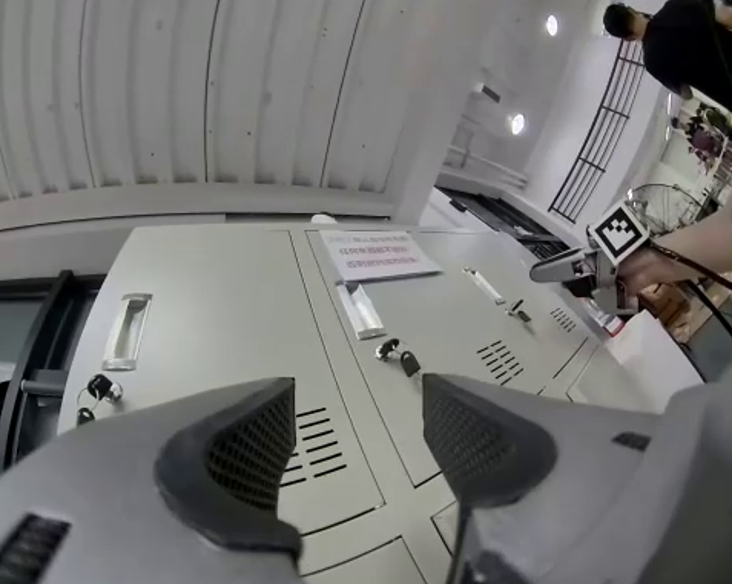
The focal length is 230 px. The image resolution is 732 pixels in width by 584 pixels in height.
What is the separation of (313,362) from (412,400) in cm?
11.5

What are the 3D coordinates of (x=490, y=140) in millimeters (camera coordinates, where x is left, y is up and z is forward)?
(-2733, 3185, 3994)

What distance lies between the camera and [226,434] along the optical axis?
65 millimetres

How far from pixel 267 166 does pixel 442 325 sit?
1383 mm

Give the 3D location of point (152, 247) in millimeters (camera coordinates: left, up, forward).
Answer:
(337, 60, 280)

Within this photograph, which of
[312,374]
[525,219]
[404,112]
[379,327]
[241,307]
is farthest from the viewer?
[525,219]

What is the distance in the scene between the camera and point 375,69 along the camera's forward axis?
984 mm

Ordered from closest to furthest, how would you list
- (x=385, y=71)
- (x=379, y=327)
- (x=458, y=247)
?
(x=379, y=327), (x=458, y=247), (x=385, y=71)

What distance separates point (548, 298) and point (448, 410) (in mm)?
583

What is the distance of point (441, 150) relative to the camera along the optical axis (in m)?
1.294

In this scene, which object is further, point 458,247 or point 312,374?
point 458,247

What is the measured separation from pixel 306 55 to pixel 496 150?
5116mm

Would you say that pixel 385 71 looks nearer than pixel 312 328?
No

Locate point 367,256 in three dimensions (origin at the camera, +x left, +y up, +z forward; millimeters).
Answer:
(-3, 64, 416)

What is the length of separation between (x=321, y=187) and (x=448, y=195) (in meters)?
3.221

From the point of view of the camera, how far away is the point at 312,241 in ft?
1.332

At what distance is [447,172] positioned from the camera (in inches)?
151.64

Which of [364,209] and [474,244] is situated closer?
[474,244]

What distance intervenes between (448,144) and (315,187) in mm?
939

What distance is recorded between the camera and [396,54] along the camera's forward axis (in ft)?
3.097

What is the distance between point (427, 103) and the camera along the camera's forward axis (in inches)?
43.02

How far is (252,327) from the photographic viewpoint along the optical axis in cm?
25.4

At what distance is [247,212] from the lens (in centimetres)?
118.5
